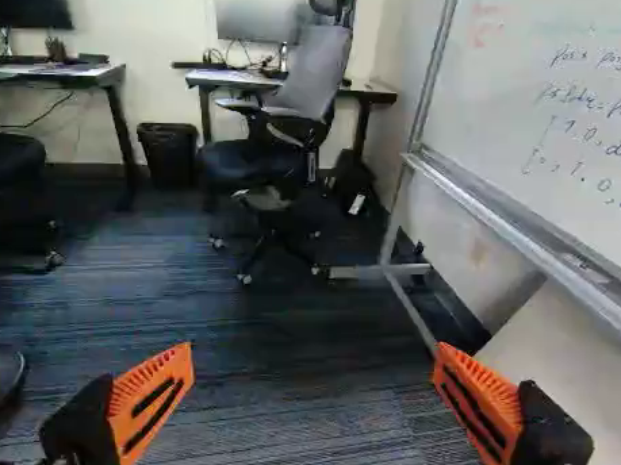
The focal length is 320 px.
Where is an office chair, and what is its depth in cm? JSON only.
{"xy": [294, 89], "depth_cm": 140.9}
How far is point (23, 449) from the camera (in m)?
0.934
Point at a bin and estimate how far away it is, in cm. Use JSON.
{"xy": [169, 154], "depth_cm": 228.1}
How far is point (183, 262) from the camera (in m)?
1.722
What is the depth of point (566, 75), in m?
0.656
